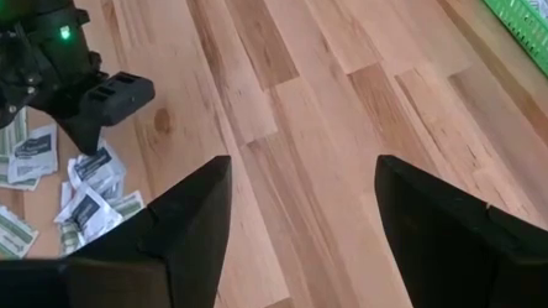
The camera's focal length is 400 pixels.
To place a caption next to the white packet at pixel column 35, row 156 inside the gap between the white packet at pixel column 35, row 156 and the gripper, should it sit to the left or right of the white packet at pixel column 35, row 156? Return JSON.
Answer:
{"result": "right"}
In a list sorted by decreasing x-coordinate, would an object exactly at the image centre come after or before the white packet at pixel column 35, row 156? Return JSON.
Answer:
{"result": "before"}
